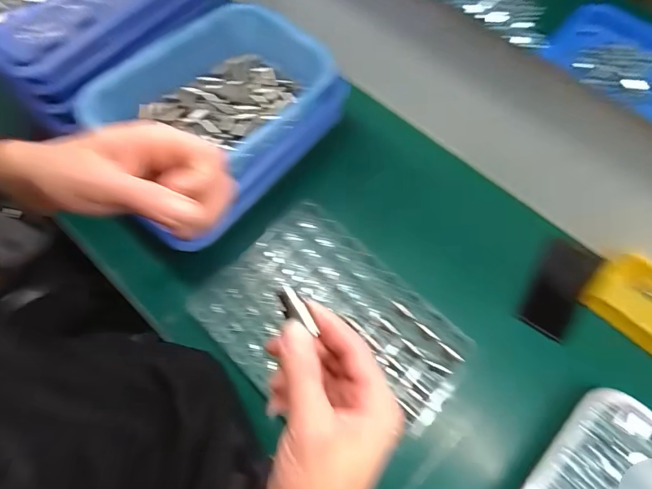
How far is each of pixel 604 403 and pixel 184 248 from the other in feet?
1.999

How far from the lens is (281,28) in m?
0.576

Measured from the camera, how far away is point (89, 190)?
19.6 cm

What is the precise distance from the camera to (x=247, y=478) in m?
0.347

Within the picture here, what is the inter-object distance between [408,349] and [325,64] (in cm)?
46.5

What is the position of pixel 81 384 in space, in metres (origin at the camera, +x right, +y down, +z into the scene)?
(-0.197, 0.113, 0.291)

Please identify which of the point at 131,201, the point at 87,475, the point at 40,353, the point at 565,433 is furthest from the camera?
the point at 565,433

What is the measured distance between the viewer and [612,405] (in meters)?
0.476

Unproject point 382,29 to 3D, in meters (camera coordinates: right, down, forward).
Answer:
(0.097, -0.369, 0.618)

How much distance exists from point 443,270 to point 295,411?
1.862ft

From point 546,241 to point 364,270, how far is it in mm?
316

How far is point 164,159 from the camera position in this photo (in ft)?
0.703

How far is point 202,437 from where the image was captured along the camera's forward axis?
0.334m

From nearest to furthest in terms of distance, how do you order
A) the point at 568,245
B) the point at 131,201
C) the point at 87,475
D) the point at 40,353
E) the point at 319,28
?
1. the point at 131,201
2. the point at 87,475
3. the point at 40,353
4. the point at 568,245
5. the point at 319,28

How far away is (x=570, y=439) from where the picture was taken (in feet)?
1.526

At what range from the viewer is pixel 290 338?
20.7 cm

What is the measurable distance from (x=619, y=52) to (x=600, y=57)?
0.126 feet

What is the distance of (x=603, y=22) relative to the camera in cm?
72.7

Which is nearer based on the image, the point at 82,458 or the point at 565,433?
the point at 82,458

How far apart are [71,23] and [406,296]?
0.604 meters

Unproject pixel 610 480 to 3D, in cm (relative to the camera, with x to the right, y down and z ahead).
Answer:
(34.7, 28.9, 44.0)

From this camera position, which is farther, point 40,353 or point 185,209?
point 40,353
